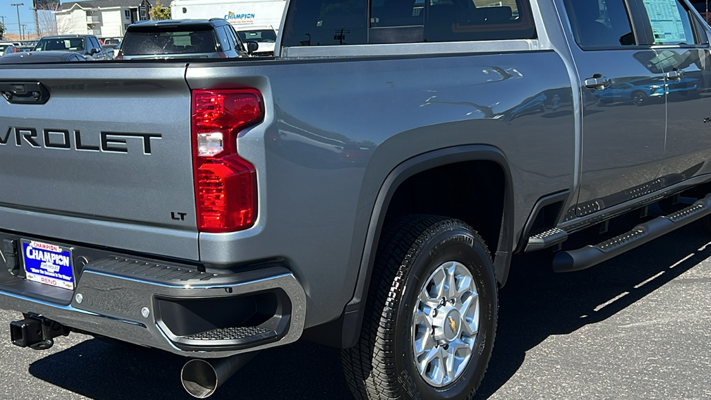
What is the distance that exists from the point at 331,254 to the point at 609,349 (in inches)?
79.5

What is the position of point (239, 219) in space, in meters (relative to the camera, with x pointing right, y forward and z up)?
(-0.37, 2.78, -0.06)

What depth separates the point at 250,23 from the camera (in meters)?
40.7

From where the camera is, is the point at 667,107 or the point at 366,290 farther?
the point at 667,107

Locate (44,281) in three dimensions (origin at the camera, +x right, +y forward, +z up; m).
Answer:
(-1.18, 3.29, -0.31)

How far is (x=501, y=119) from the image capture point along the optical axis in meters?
3.80

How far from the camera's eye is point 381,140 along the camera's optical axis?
10.4 feet

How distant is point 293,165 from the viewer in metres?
2.87

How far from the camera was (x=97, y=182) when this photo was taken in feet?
9.94

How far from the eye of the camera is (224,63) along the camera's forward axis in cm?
285

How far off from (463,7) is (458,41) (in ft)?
0.61

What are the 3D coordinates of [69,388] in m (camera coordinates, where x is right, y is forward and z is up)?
(-1.33, 4.05, -0.88)

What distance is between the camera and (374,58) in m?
3.27

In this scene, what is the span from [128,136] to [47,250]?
68 centimetres

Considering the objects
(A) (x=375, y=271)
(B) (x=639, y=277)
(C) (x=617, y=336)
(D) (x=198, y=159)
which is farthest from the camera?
(B) (x=639, y=277)

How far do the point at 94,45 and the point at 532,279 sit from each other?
68.7ft

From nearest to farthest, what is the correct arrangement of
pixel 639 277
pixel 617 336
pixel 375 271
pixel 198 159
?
1. pixel 198 159
2. pixel 375 271
3. pixel 617 336
4. pixel 639 277

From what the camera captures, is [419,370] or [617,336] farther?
[617,336]

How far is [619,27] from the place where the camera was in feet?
16.1

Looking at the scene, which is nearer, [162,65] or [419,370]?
[162,65]

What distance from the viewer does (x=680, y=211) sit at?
18.3 feet

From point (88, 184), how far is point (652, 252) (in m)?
4.52

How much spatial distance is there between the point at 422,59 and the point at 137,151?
1187 mm
